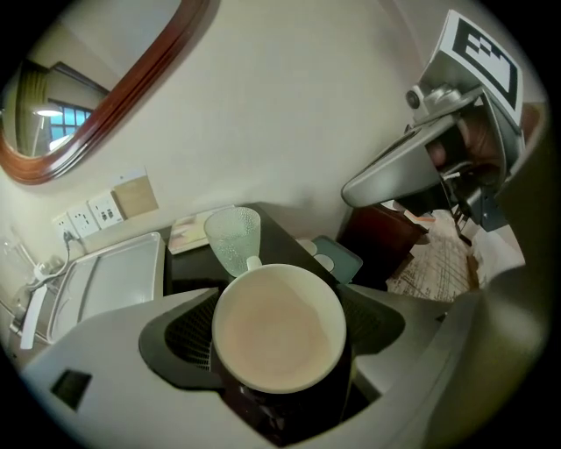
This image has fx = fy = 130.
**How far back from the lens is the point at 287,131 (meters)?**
0.372 m

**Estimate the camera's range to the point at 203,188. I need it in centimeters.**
33.2 cm

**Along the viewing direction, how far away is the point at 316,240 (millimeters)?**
613 mm

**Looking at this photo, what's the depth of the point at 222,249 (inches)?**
6.6 in

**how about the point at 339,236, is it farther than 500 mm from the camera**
Yes

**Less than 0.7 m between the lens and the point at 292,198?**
Yes

